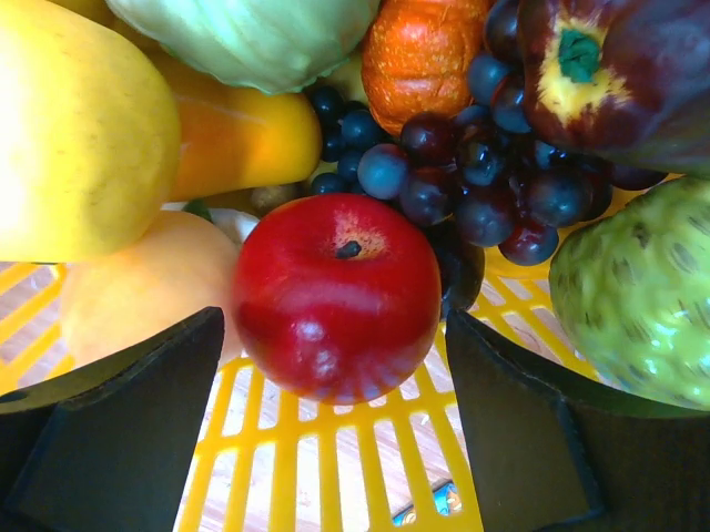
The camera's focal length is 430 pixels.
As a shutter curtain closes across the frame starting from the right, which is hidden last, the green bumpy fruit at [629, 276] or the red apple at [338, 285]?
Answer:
the red apple
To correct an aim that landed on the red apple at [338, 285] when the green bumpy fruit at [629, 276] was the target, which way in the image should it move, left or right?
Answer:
right
